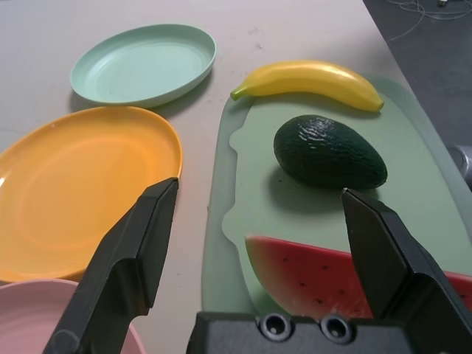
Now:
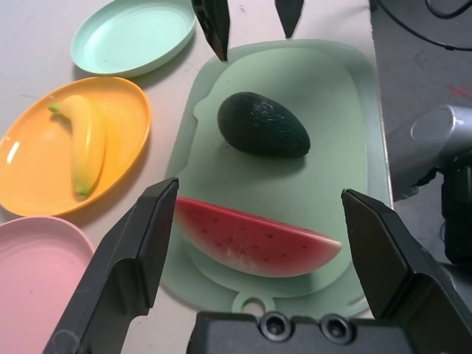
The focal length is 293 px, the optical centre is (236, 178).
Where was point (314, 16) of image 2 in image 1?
[338, 51]
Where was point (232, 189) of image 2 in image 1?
[298, 229]
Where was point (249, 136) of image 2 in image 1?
[319, 165]
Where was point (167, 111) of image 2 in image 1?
[195, 144]
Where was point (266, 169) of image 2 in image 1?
[334, 204]
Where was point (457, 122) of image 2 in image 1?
[470, 156]
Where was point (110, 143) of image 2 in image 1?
[129, 181]
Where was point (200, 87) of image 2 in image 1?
[231, 118]
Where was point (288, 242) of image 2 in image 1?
hidden
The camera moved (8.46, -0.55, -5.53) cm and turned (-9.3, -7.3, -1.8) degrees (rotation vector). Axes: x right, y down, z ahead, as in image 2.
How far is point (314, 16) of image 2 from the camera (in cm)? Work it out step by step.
Same point in image 1: (338, 51)
Lens distortion: small
Corrected for the turn = (338, 51) rotated by (9.3, 7.3, 1.8) degrees = (400, -16)
Parallax in x = 400 - 314 = 86 px
Pixels from centre = 400 - 236 = 164 px
Depth = (focal length × move right - pixels from centre × move ahead) / parallax = (293 × 8.46 - 164 × (-5.53)) / 86 = (2478.78 - (-906.92)) / 86 = 3385.7 / 86 = 39.4 cm
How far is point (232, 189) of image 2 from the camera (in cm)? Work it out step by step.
Same point in image 1: (298, 229)
Lens distortion: small
Corrected for the turn = (298, 229) rotated by (9.3, 7.3, 1.8) degrees = (336, 184)
Parallax in x = 336 - 232 = 104 px
Pixels from centre = 336 - 236 = 100 px
Depth = (focal length × move right - pixels from centre × move ahead) / parallax = (293 × 8.46 - 100 × (-5.53)) / 104 = (2478.78 - (-553)) / 104 = 3031.78 / 104 = 29.2 cm
